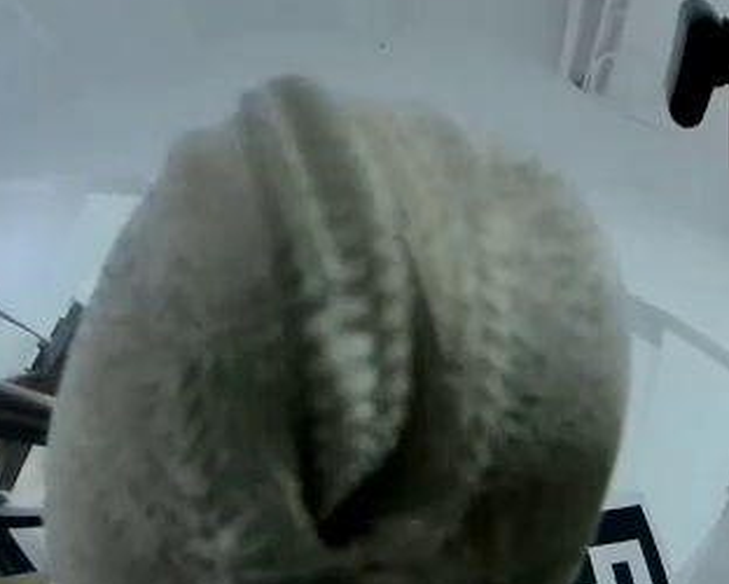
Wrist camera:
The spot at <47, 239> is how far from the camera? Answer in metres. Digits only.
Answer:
2.32
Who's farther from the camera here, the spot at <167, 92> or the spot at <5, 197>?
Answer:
spot at <5, 197>
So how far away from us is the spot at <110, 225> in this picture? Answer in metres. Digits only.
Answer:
2.69
